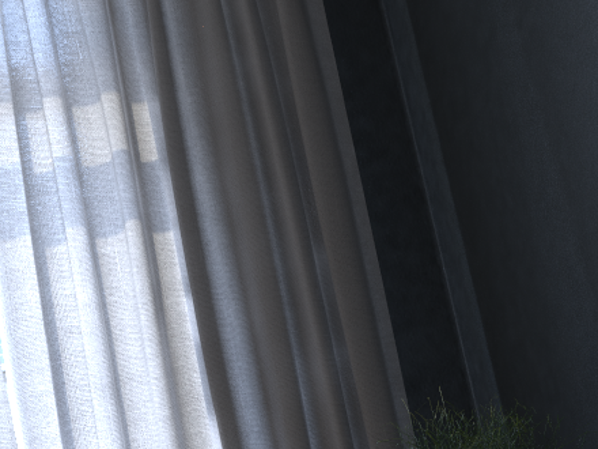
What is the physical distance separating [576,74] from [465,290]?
0.94 meters

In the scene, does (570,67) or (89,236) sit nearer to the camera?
(570,67)

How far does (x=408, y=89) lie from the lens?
3.50 meters

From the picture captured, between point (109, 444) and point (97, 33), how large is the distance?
1.08m

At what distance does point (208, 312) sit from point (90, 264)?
31cm

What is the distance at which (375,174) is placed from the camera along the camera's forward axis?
344cm

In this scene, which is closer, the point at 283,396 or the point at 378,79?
the point at 283,396

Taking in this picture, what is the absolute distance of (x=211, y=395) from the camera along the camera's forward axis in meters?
2.93

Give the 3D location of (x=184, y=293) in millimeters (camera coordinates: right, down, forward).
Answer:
(-278, 170, 3011)

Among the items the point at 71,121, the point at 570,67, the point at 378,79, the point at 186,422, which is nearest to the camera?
the point at 570,67

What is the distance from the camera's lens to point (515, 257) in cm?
285

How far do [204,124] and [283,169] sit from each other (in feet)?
0.81

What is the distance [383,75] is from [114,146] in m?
0.85

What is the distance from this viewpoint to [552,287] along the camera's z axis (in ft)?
8.75

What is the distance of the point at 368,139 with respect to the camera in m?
3.48

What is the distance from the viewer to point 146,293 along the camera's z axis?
3.04m

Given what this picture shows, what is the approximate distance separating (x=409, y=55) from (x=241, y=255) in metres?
0.80

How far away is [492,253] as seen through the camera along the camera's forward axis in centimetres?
300

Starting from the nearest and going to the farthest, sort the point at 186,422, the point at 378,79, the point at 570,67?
the point at 570,67
the point at 186,422
the point at 378,79

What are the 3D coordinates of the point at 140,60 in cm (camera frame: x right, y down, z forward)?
(-40, -42, 325)

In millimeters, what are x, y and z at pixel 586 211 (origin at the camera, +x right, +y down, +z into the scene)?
(593, -29, 2454)

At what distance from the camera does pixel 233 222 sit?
3133mm

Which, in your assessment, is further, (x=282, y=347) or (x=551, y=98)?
(x=282, y=347)
